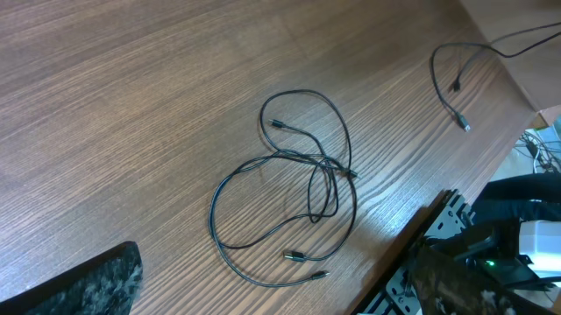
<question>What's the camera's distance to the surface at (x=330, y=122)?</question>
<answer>Around 48.1 cm.</answer>
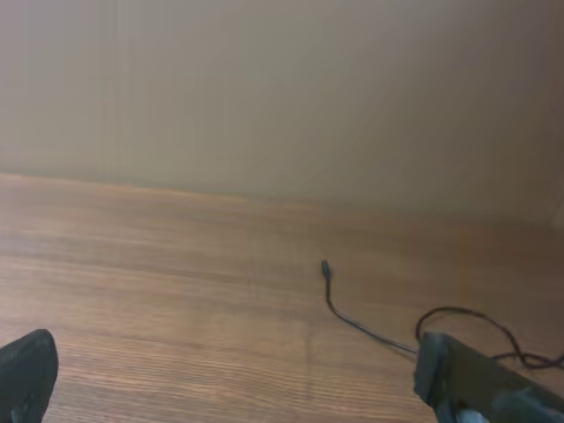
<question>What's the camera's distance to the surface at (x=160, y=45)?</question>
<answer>Around 54.0 cm.</answer>
